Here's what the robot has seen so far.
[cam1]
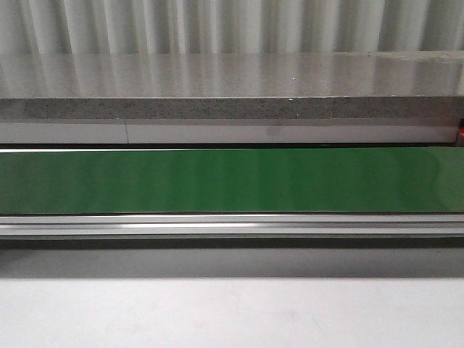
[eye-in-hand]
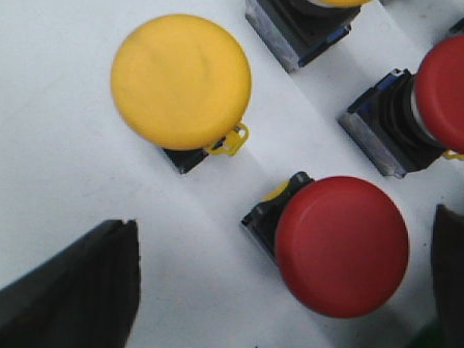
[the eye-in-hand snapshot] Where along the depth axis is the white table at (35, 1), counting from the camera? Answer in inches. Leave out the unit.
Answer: 8.1
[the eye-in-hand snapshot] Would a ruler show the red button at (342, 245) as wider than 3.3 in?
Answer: Nope
